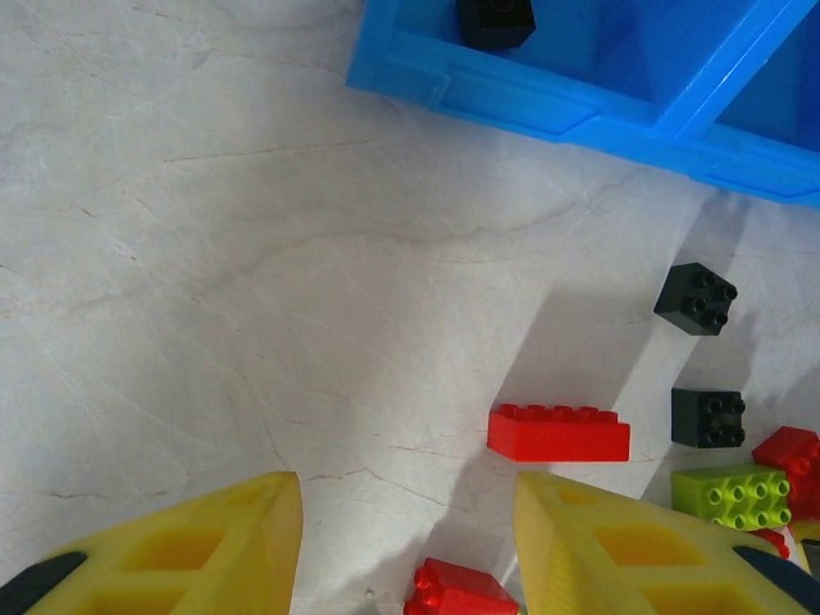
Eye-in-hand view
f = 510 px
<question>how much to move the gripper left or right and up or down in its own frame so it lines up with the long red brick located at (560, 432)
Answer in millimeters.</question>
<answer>right by 75 / down by 86</answer>
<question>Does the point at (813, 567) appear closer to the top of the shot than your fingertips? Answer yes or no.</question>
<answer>no</answer>
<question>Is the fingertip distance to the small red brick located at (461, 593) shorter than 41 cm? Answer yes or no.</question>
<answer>yes</answer>
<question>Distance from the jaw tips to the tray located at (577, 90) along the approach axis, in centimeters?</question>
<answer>17.8</answer>
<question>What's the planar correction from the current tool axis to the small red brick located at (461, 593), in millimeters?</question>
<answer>right by 26 / down by 142</answer>
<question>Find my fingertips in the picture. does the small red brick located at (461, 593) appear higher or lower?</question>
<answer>lower</answer>
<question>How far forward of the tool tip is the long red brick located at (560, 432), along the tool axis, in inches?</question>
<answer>4.8</answer>
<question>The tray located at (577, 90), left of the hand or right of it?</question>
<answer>right</answer>
